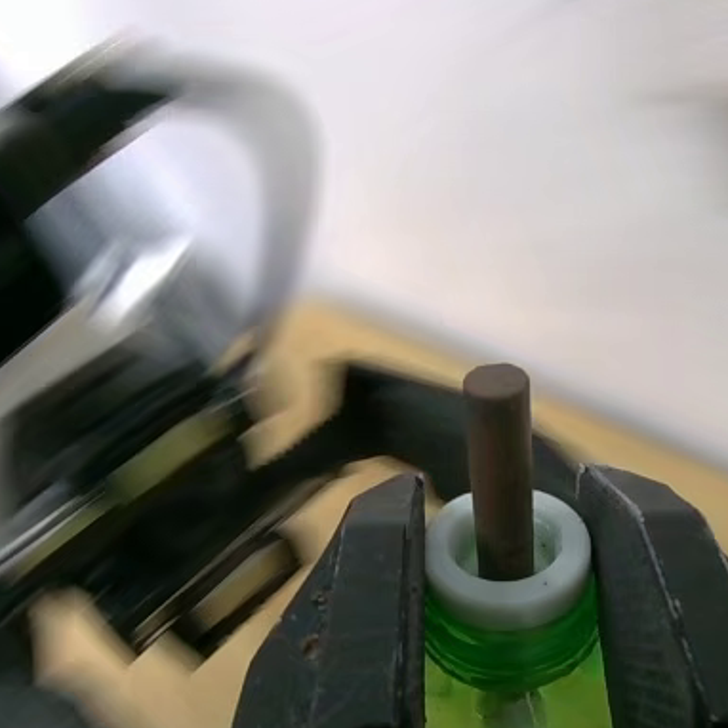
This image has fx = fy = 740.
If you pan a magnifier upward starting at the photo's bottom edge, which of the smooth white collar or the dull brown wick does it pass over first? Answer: The smooth white collar.
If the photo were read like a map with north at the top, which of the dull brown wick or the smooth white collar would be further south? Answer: The smooth white collar.
